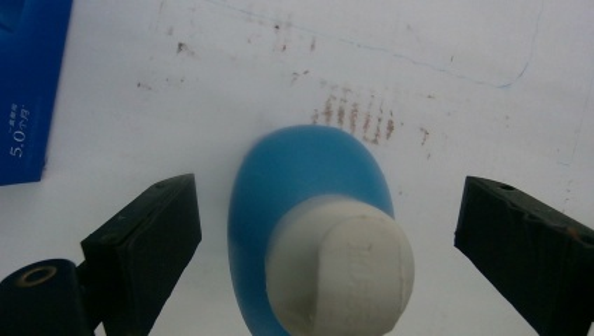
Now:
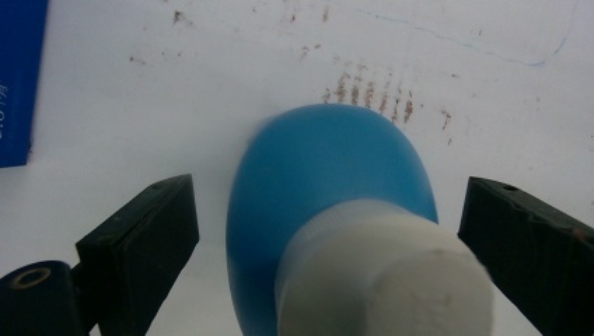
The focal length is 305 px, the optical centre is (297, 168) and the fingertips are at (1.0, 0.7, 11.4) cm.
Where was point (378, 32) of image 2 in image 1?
[361, 59]
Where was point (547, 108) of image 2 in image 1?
[515, 125]
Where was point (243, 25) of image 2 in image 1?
[239, 54]
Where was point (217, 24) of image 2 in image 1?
[216, 53]
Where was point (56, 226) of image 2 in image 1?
[66, 237]
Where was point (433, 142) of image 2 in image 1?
[413, 156]
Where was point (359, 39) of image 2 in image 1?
[343, 66]
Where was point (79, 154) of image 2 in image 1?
[89, 171]
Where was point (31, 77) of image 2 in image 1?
[48, 102]
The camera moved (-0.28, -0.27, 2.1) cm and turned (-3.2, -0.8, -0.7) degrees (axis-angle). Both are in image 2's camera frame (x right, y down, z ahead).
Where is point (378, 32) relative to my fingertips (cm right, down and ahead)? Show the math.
In image 1: (361, 59)
Lens distortion: small
Corrected for the turn = (361, 59) rotated by (3.2, 0.8, 0.7) degrees = (368, 40)
Parallax in x = 368 − 378 = -10 px
Pixels from centre = 368 − 297 = 71 px
Depth = (focal length × move right − pixels from centre × move ahead) / parallax = (305 × (-0.28) − 71 × 2.1) / (-10) = (-85.4 − 149.1) / (-10) = -234.5 / (-10) = 23.4 cm
Right of the camera = (x − centre x) × depth / focal length = (378 − 297) × 23.4 / 305 = 6.2 cm
Down from the camera = (y − centre y) × depth / focal length = (32 − 168) × 23.4 / 305 = -10.4 cm
Offset = (right, down, depth) − fingertips = (6.2, -10.4, 23.4) − (1.0, 0.7, 11.4) = (5.2, -11.1, 12.0) cm
Between the fingers? no
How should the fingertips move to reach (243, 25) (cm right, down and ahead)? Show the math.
In image 1: (239, 54)
Lens distortion: small
Corrected for the turn = (239, 54) rotated by (3.2, 0.8, 0.7) degrees = (244, 34)
Parallax in y = 34 − 25 = 9 px, too small to triangulate
Depth ≈ 21.3 cm
Right of the camera = (x − centre x) × depth / focal length = (243 − 297) × 21.3 / 305 = -3.8 cm
Down from the camera = (y − centre y) × depth / focal length = (25 − 168) × 21.3 / 305 = -10.0 cm
Offset = (right, down, depth) − fingertips = (-3.8, -10.0, 21.3) − (1.0, 0.7, 11.4) = (-4.8, -10.7, 9.9) cm
Between the fingers? no
